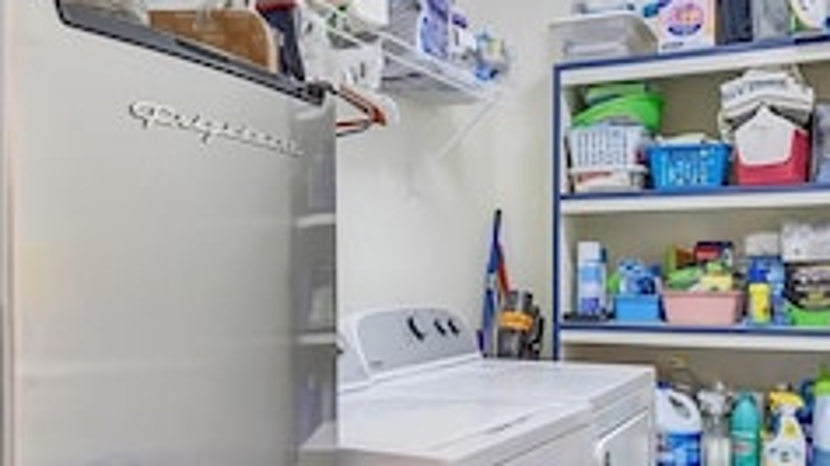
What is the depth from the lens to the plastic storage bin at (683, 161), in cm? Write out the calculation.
Edge pixels: (647, 165), (730, 165)
Real span parallel to the image plane: about 28.2 cm
Apparent span = 730 - 647 = 83 px
Focal length: about 870 px
Distance = focal length * real span / apparent span = 870 * 28.2 / 83 = 295.6 cm
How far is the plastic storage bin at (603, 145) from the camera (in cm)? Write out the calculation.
Edge pixels: (566, 145), (647, 145)
Real span parallel to the image plane: about 28.7 cm
Apparent span = 647 - 566 = 81 px
Distance = focal length * real span / apparent span = 870 * 28.7 / 81 = 308.3 cm
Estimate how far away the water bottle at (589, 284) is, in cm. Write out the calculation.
Edge pixels: (591, 240), (591, 319)
Real span parallel to the image plane: about 28.6 cm
Apparent span = 319 - 240 = 79 px
Distance = focal length * real span / apparent span = 870 * 28.6 / 79 = 315.0 cm
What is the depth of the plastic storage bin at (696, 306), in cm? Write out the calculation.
Edge pixels: (662, 309), (740, 309)
Real span parallel to the image plane: about 26.2 cm
Apparent span = 740 - 662 = 78 px
Distance = focal length * real span / apparent span = 870 * 26.2 / 78 = 292.2 cm
